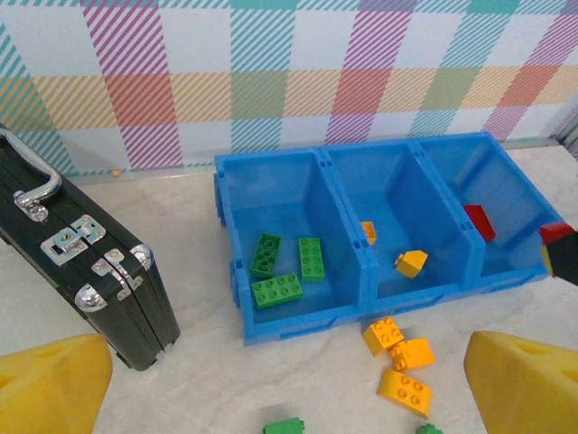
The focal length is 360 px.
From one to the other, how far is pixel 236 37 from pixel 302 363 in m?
0.439

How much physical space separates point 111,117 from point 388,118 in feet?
1.566

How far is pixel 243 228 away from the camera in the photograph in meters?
0.550

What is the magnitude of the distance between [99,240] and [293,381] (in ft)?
0.938

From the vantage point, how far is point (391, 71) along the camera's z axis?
1.908ft

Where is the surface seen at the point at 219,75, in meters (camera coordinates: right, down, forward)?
(-0.094, -0.210, 0.520)

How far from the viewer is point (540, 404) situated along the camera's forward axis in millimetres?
67

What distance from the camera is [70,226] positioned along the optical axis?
276 millimetres

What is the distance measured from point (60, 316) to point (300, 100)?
1.532 feet

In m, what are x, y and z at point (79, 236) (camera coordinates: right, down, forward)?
(-0.156, 0.014, 0.268)

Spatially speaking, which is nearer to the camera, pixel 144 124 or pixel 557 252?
pixel 557 252

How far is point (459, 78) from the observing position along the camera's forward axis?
62.3 cm

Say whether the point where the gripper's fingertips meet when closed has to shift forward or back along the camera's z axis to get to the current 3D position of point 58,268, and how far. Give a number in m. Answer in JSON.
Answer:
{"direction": "forward", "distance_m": 0.166}

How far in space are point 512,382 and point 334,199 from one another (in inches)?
15.54

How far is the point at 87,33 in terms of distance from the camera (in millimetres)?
434

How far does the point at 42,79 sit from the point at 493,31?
67.3cm

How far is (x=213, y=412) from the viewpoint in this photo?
402 mm

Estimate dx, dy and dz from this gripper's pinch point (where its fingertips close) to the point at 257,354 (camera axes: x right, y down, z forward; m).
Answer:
(-0.034, 0.137, 0.353)

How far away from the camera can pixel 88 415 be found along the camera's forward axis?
85mm

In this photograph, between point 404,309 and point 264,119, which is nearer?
point 404,309

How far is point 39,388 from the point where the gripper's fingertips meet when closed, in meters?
0.054

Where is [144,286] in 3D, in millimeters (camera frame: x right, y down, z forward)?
(-115, 56, 290)

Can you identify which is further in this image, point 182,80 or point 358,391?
point 182,80

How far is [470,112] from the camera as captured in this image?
2.293 ft

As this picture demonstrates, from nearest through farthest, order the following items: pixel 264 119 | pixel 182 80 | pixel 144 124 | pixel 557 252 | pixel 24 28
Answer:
1. pixel 557 252
2. pixel 24 28
3. pixel 182 80
4. pixel 144 124
5. pixel 264 119

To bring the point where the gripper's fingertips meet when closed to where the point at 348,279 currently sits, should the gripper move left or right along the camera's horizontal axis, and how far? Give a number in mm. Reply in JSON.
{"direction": "right", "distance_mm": 80}

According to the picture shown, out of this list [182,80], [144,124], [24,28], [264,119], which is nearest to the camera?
[24,28]
